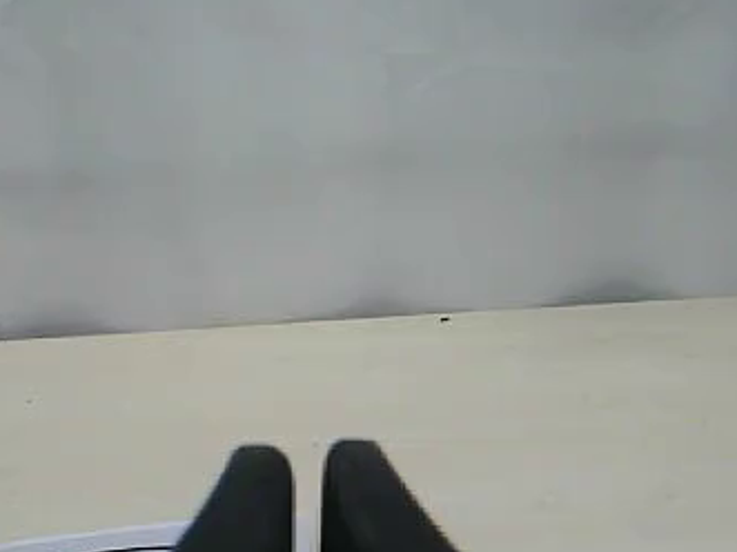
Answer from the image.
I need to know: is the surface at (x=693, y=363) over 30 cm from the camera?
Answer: Yes
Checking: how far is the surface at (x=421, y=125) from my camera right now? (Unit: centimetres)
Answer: 69.6 cm from the camera.
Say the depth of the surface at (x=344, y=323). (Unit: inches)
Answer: 29.0 in, roughly.
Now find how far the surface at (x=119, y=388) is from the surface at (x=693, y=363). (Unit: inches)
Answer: Somewhere around 13.5 in.
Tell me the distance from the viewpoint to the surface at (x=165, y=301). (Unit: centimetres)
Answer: Its depth is about 72.5 cm.
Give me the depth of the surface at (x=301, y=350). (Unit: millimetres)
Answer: That's 696 mm.
